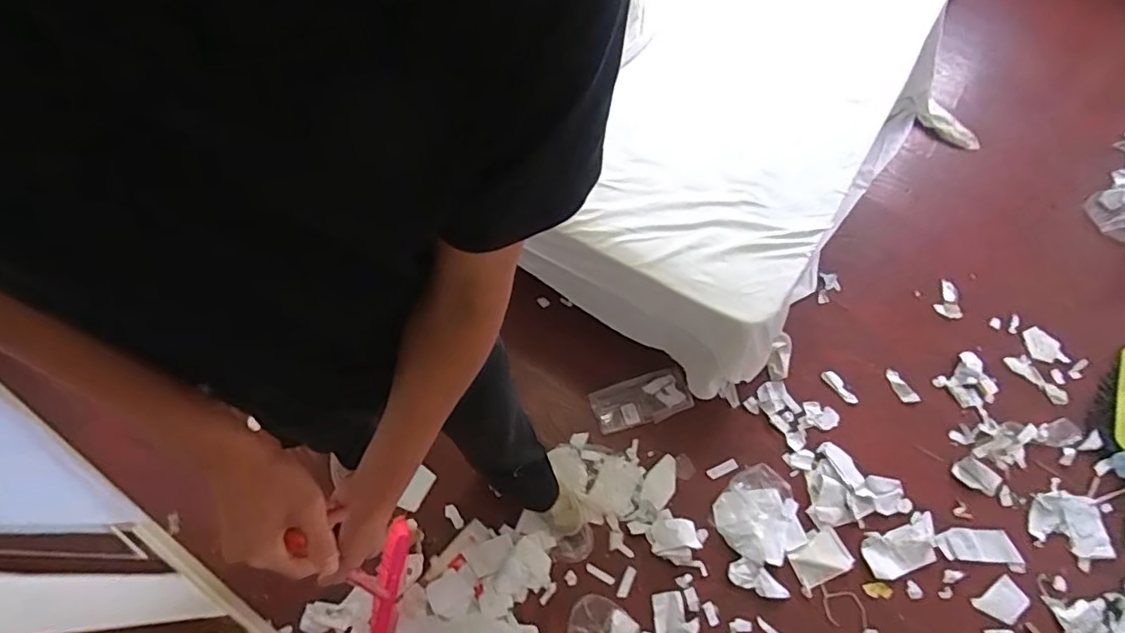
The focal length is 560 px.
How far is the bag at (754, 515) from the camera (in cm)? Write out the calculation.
Edge pixels: (733, 476), (798, 548)
Real size ≈ 25.3 cm
Size in the image = √((798 − 733)² + (548 − 476)²) = 97 px
Distance from the camera = focal length × real size ÷ size in the image = 560 × 25.3 ÷ 97 = 146.1 cm
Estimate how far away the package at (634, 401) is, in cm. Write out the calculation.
Edge pixels: (594, 417), (686, 386)
Real size ≈ 27.5 cm
Size in the image = √((686 − 594)² + (417 − 386)²) = 97 px
Distance from the camera = focal length × real size ÷ size in the image = 560 × 27.5 ÷ 97 = 158.8 cm
